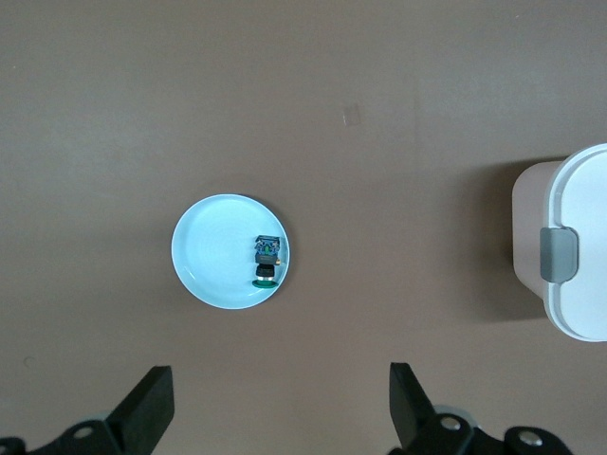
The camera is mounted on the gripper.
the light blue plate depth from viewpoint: 57.6 centimetres
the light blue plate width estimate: 18.2 centimetres
